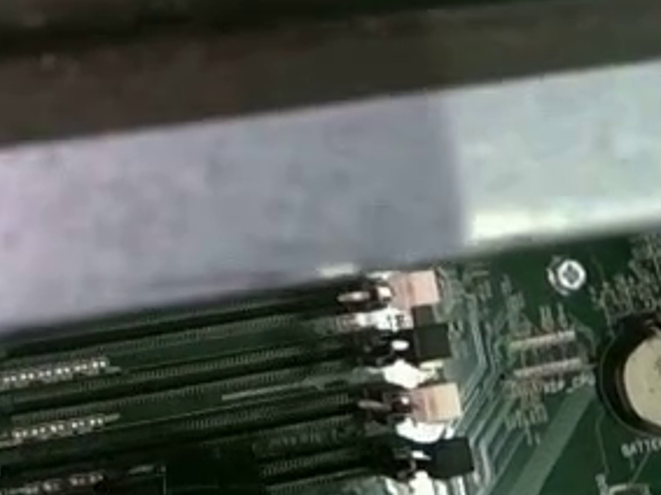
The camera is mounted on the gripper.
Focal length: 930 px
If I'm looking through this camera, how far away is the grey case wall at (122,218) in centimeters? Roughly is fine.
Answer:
Approximately 3cm.
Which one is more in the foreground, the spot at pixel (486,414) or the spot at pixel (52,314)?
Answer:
It's the spot at pixel (52,314).
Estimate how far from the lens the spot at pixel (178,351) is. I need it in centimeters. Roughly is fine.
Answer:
I'd estimate 18cm.
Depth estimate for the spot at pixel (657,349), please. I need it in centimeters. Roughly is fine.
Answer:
Estimated at 20cm.
